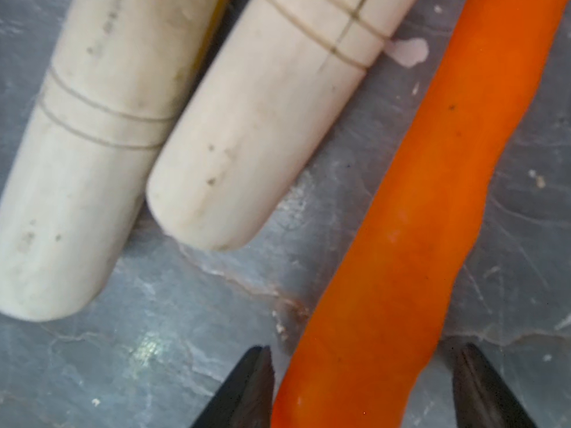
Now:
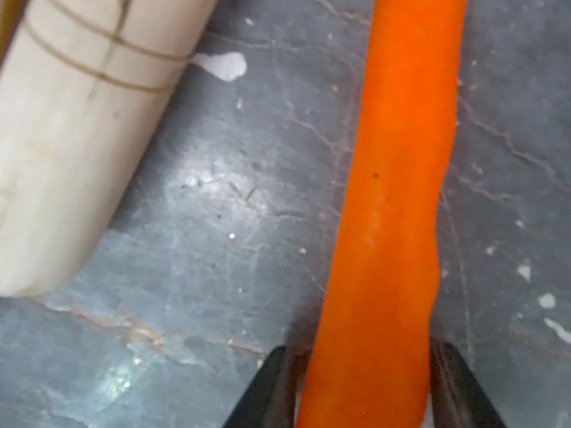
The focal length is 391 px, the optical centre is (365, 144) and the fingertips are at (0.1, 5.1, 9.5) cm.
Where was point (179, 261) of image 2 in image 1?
[334, 237]
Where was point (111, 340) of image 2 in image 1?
[258, 307]
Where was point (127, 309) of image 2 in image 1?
[277, 279]
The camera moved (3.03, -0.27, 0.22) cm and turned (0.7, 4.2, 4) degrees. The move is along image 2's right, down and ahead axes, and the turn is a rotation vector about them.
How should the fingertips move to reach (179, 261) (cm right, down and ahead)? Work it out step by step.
Same point in image 1: (334, 237)
Lens distortion: small
With the camera's turn undone = (334, 237) rotated by (-0.7, -4.2, -4) degrees = (312, 246)
Disparity in x = 312 - 179 = 133 px
Pixels from centre = 312 - 365 = -53 px
Depth = (focal length * move right - pixels from centre * move ahead) / disparity = (391 * 3.03 - (-53) * 0.22) / 133 = (1184.73 - (-11.66)) / 133 = 1196.39 / 133 = 9.0 cm
Right of the camera ≈ -4.2 cm
Down from the camera ≈ 2.5 cm
From the fingertips = (right, down, depth) - fingertips = (-4.2, 2.5, 9.0) - (0.1, 5.1, 9.5) = (-4.3, -2.6, -0.5) cm
Would closing now pinch that exact spot? no
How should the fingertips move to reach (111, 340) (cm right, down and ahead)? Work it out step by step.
Same point in image 1: (258, 307)
Lens distortion: small
With the camera's turn undone = (258, 307) rotated by (-0.7, -4.2, -4) degrees = (238, 325)
Disparity in x = 238 - 111 = 127 px
Pixels from centre = 238 - 365 = -127 px
Depth = (focal length * move right - pixels from centre * move ahead) / disparity = (391 * 3.03 - (-127) * 0.22) / 127 = (1184.73 - (-27.94)) / 127 = 1212.67 / 127 = 9.5 cm
Right of the camera ≈ -6.2 cm
Down from the camera ≈ 4.5 cm
From the fingertips = (right, down, depth) - fingertips = (-6.2, 4.5, 9.5) - (0.1, 5.1, 9.5) = (-6.3, -0.6, 0.0) cm
Would closing now pinch that exact spot? no
